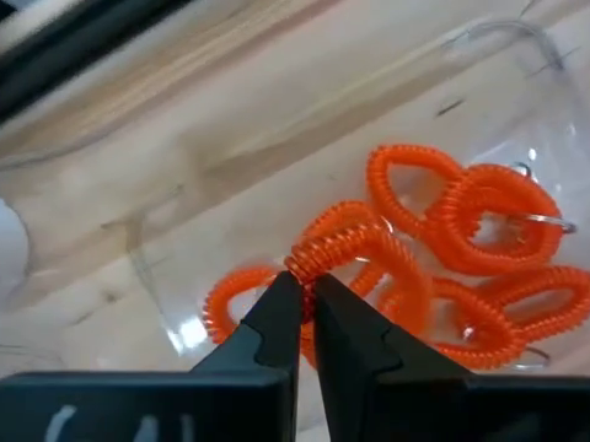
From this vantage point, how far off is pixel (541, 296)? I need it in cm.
18.4 cm
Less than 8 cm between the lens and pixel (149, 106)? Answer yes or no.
No
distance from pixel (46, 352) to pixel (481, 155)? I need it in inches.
9.7 in
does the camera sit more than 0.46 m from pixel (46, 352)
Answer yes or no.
No
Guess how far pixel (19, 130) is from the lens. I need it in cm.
20.5 cm
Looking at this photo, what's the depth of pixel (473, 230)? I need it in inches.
6.8 in
